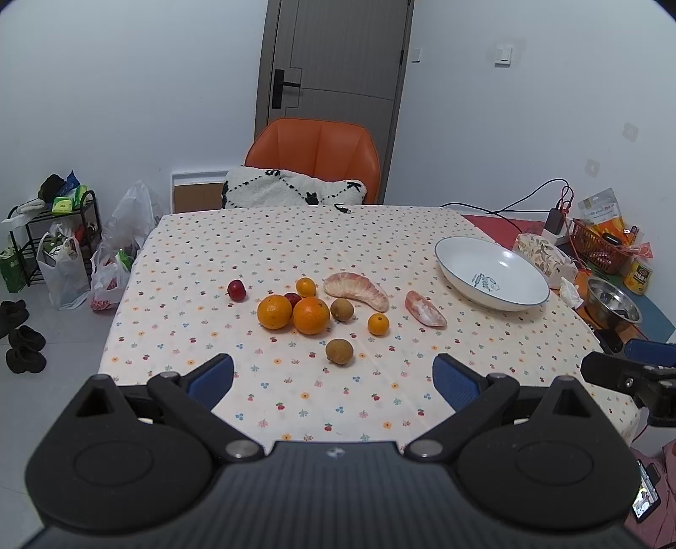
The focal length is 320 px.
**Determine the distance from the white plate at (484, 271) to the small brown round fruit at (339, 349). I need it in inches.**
13.4 inches

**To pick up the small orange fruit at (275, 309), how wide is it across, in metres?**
0.038 metres

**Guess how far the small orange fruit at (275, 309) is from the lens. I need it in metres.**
0.334 metres

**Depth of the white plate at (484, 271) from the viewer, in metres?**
0.513 metres

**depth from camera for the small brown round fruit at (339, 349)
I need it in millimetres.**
310 millimetres

